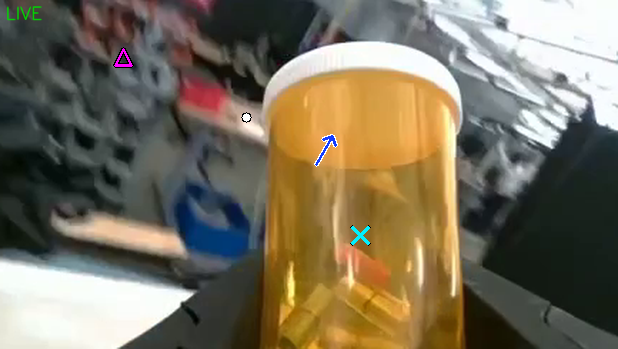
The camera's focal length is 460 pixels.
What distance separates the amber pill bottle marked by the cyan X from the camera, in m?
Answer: Around 0.080 m.
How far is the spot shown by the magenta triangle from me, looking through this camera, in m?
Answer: Around 2.097 m.
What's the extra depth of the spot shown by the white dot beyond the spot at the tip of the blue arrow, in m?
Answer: Around 2.524 m.
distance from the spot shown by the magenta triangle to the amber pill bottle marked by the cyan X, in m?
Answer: Around 2.256 m.
